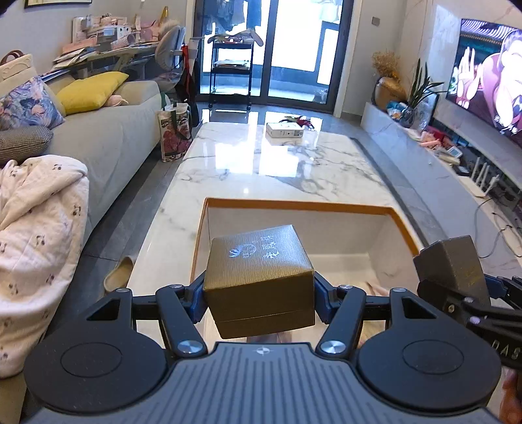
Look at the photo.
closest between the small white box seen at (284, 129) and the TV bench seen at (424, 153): the small white box
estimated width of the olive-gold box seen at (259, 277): 53 mm
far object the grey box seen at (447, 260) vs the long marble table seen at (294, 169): the long marble table
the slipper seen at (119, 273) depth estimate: 744 mm
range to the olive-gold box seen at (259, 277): 112 mm
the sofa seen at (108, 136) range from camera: 814 mm
